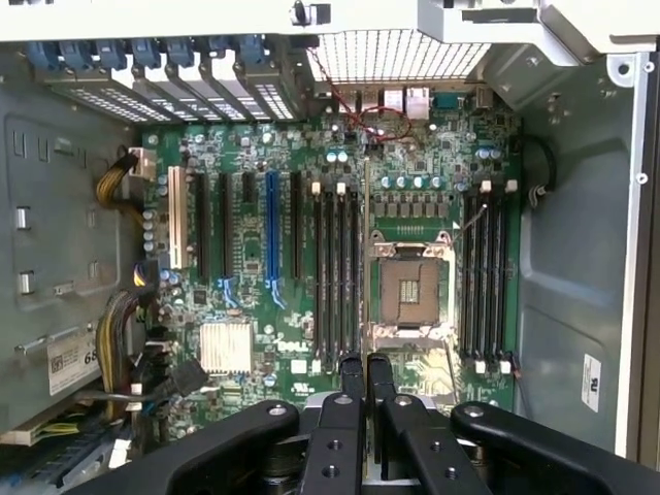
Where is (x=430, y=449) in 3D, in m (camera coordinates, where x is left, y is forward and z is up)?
(-0.021, 0.084, -0.041)

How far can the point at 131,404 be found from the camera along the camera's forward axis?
312 millimetres

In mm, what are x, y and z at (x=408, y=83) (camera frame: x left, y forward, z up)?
(-59, 301, 126)

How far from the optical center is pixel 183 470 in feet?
0.255

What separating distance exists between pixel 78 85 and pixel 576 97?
0.982ft

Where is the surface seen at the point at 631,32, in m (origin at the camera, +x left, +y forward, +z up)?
(-0.137, 0.182, 0.100)

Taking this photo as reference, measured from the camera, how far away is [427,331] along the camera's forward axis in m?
0.346

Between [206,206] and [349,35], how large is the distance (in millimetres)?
196

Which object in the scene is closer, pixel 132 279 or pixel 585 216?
pixel 585 216

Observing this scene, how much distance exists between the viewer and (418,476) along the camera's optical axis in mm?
78

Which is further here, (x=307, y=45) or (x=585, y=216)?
(x=585, y=216)

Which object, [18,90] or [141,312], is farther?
[141,312]

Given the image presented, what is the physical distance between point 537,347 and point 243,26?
292 mm

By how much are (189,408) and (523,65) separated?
372mm

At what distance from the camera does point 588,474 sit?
7.7cm

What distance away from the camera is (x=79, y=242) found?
0.285m

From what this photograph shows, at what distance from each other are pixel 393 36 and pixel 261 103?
0.381 feet

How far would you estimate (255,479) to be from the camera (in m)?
0.097

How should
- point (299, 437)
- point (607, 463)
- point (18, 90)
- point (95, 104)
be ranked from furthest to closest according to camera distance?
point (95, 104)
point (18, 90)
point (299, 437)
point (607, 463)

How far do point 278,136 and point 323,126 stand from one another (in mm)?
39

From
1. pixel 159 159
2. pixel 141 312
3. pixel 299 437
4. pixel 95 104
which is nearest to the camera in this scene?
pixel 299 437

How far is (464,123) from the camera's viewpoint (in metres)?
0.335

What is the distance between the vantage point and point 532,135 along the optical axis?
31.2 cm
